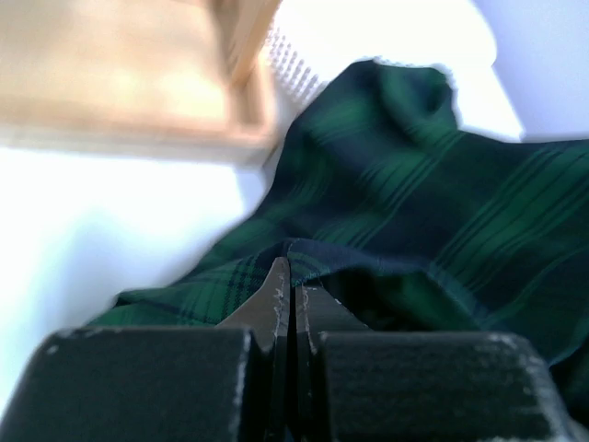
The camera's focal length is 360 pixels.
The depth offset of the spot at column 345, row 82 relative to the spot at column 262, row 307 is 25.2 cm.
The direct distance between the spot at column 68, row 346 and the spot at column 147, row 122 works out to 30.3 cm.
The spot at column 285, row 102 is at a depth of 41.8 cm.
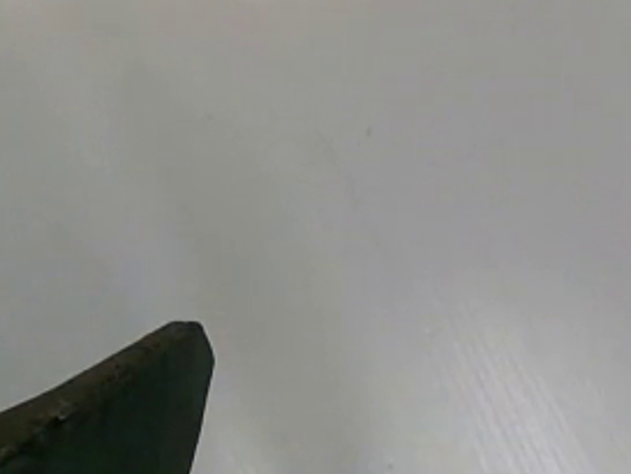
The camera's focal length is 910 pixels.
The direct distance between the spot at column 412, row 225 and the spot at column 82, row 123 works out to 14.2 cm.
The spot at column 613, row 77 is at a depth of 42.3 cm.
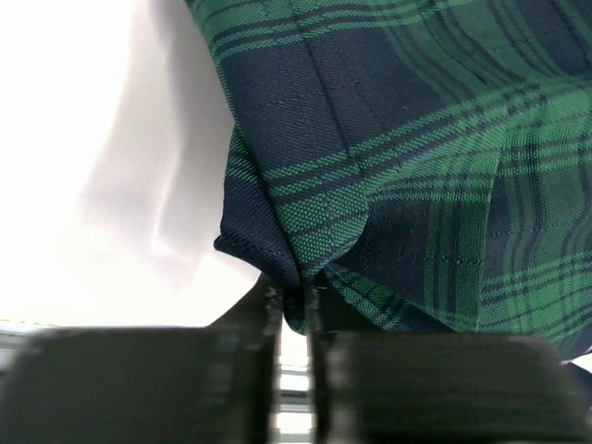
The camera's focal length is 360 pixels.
The direct distance between the spot at column 159, row 23 and the spot at column 260, row 187 works out to 13.6 cm.
The spot at column 159, row 23 is at a depth of 19.2 cm.
